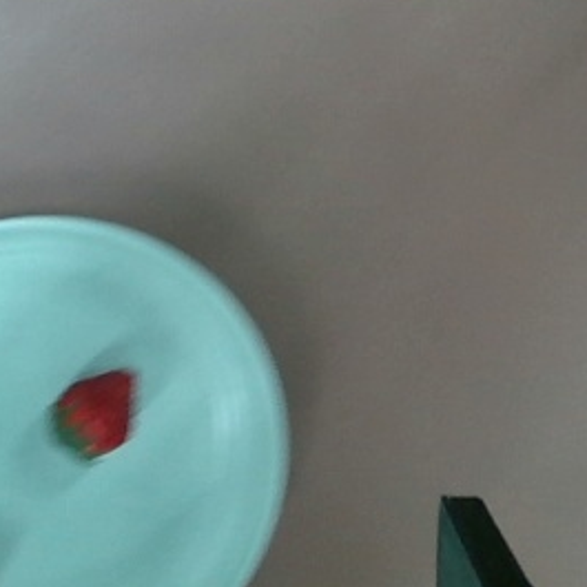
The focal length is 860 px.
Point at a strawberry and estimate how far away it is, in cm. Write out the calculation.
Pixel: (94, 406)
Edge pixels: (56, 429), (132, 404)
Size in the image = sqrt((132 - 56)^2 + (429 - 404)^2) = 80 px
Real size ≈ 3.1 cm
Distance from the camera = focal length * real size / size in the image = 860 * 3.1 / 80 = 33.3 cm
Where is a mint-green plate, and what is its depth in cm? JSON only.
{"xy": [109, 561], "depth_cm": 35.4}
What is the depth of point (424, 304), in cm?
39.7
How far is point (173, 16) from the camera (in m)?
0.358
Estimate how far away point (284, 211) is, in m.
0.376
